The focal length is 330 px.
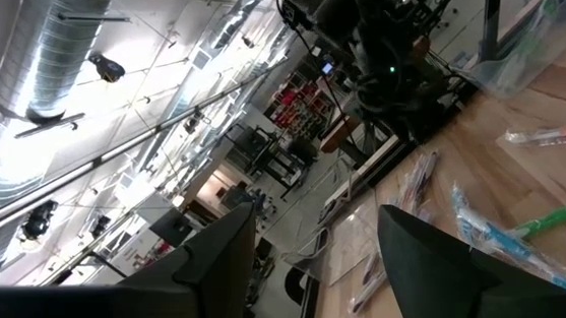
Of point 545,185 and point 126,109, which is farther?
point 126,109

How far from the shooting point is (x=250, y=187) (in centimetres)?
539.4

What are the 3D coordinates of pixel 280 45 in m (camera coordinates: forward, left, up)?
(5.638, 0.030, 1.937)

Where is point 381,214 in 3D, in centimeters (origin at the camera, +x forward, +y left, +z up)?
(10.1, -3.1, -1.7)

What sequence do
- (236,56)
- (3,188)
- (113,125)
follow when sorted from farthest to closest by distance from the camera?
1. (236,56)
2. (113,125)
3. (3,188)

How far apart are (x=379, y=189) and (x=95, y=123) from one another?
4321mm

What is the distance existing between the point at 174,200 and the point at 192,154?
0.81 meters

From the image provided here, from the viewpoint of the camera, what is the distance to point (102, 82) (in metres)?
3.93

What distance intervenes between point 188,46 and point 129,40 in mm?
1301

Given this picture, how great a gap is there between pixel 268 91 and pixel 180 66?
1473 mm

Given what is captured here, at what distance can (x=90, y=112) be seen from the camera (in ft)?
13.14

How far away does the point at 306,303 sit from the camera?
24.34 inches

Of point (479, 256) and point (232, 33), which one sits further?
point (232, 33)

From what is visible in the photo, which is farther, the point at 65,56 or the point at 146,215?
the point at 146,215

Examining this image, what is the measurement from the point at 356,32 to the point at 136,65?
445.4cm

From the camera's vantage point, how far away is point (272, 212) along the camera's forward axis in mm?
5329

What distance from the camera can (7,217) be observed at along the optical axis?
3184mm

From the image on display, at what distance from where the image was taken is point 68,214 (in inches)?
189.10

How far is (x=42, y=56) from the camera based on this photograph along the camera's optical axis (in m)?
2.64

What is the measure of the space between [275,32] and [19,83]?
3.87 m

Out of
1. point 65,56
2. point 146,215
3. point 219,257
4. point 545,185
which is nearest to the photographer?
point 219,257

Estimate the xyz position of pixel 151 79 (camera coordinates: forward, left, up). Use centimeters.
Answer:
(482.2, 188.7, 114.2)

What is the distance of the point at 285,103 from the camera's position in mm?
5380
